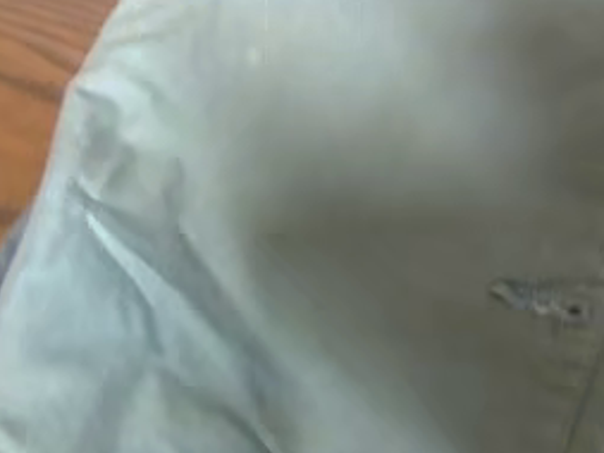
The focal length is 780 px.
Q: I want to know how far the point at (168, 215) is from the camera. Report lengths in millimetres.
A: 222
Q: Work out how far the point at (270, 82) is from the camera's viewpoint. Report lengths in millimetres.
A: 216
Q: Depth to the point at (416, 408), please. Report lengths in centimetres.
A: 21.1
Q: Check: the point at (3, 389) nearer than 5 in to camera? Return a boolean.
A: false
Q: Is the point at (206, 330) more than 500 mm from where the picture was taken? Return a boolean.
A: false
